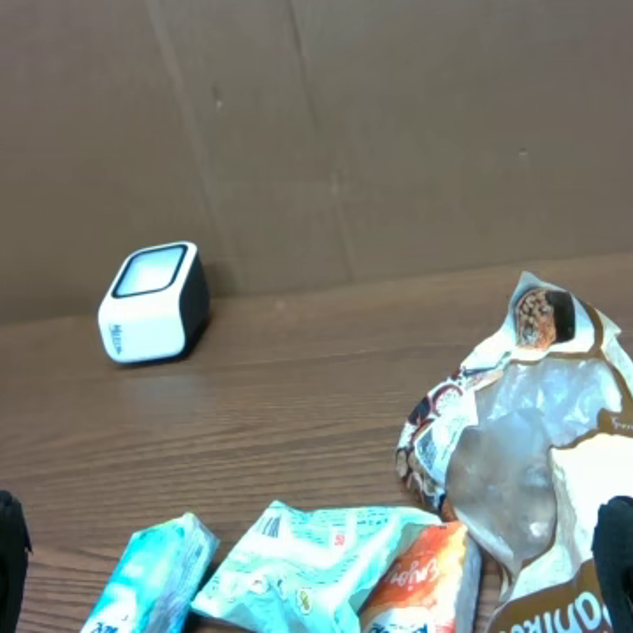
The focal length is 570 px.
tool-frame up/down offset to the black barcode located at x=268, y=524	16.9 cm down
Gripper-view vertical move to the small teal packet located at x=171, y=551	down
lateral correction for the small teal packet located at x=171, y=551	left
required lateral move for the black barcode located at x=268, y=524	left
